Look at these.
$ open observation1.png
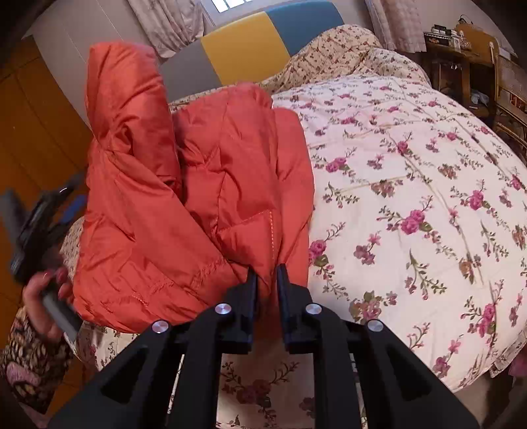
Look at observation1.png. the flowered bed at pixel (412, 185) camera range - 174 mm
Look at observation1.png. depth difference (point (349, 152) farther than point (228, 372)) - 104 mm
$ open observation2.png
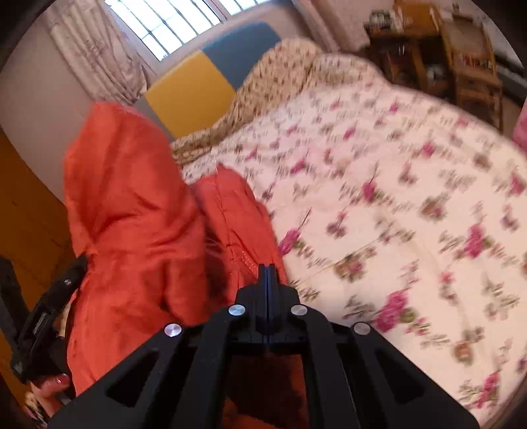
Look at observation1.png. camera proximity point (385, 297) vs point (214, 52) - Point (385, 297)
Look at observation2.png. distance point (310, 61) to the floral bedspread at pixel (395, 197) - 883 mm
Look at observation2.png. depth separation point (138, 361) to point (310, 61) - 646 mm
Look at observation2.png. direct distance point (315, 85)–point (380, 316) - 912 mm
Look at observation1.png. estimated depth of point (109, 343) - 191 mm
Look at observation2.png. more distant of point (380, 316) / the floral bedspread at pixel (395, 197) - The floral bedspread at pixel (395, 197)
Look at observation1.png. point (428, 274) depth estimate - 120 mm
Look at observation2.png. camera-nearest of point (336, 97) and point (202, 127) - Point (336, 97)
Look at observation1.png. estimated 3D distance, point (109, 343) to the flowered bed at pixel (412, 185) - 447 mm
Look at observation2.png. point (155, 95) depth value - 775 mm
